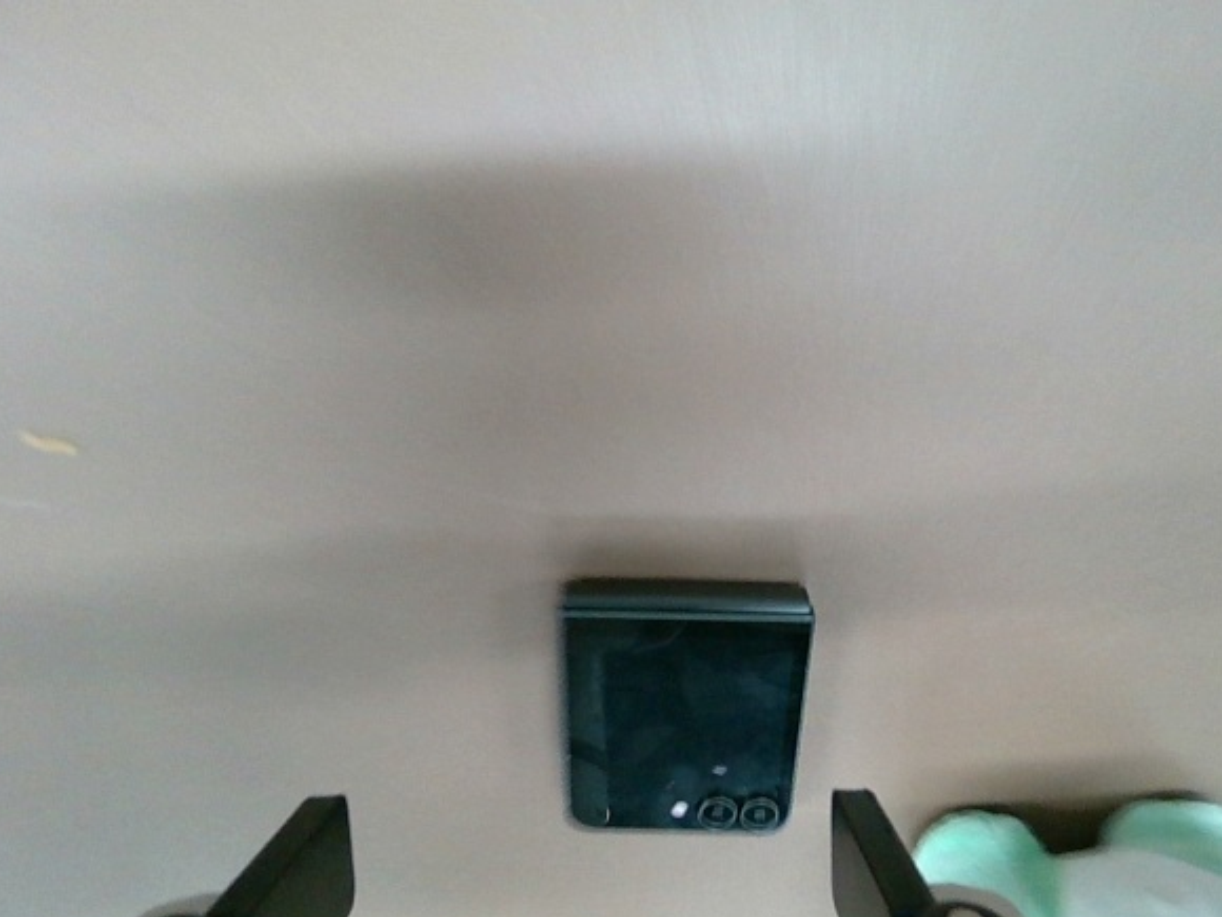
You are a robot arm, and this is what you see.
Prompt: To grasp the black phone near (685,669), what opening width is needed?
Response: 6.9 centimeters

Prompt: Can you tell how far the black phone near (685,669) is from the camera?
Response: 23.6 centimeters

